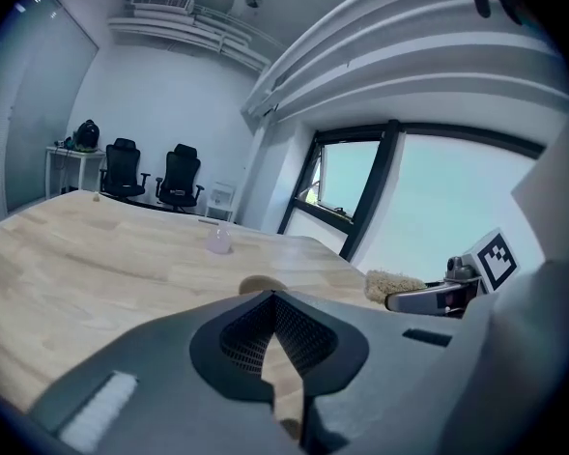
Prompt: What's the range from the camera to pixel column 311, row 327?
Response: 6.7 cm.

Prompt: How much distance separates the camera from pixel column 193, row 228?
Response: 49.3 cm.

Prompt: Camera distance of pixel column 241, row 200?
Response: 228.1 cm.

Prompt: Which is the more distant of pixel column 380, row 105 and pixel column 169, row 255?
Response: Pixel column 380, row 105.

